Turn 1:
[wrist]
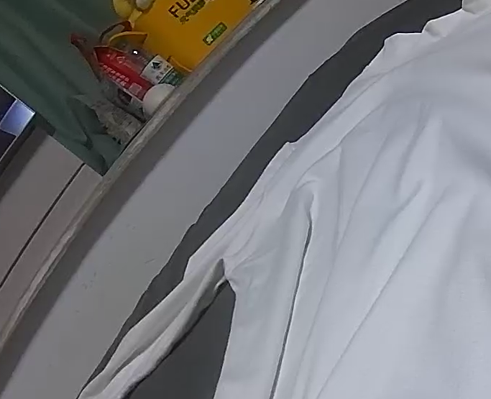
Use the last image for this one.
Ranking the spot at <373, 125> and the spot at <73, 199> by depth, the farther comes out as the spot at <73, 199>.
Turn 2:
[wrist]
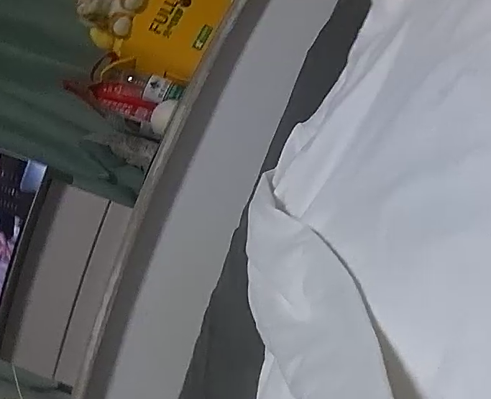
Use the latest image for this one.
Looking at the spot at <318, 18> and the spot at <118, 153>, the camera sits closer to the spot at <318, 18>.
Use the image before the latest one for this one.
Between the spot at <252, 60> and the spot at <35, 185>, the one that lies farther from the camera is the spot at <252, 60>.
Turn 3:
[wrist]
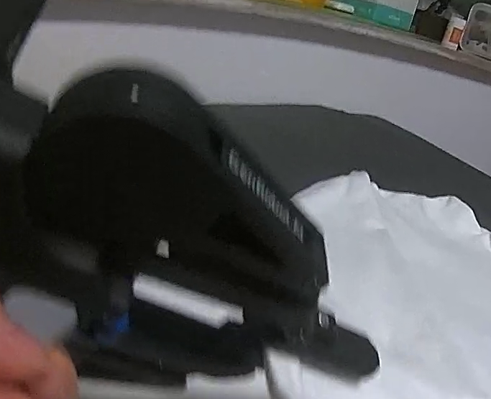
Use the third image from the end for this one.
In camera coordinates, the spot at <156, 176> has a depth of 808mm.
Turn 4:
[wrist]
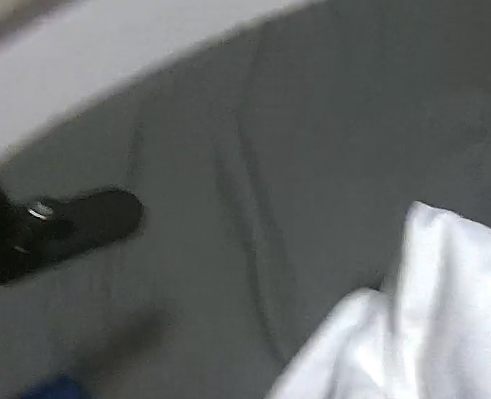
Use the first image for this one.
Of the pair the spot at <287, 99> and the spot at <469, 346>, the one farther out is the spot at <287, 99>.
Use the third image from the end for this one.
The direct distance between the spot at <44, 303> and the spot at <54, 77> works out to 857mm.
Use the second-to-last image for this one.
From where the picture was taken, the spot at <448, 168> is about 713mm away.
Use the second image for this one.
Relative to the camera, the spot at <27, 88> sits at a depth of 1379mm.
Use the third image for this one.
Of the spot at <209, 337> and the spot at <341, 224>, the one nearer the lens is the spot at <209, 337>.
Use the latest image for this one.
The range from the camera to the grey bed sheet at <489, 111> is 318mm.
